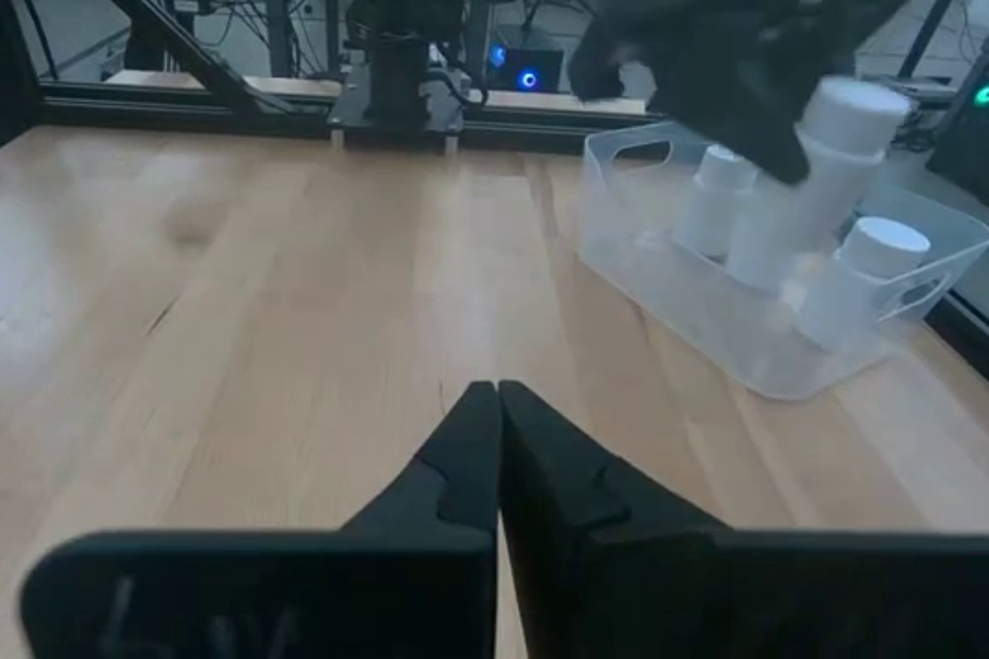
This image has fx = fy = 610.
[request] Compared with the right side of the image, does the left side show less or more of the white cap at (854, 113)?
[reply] less
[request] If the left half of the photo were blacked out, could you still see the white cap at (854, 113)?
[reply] yes
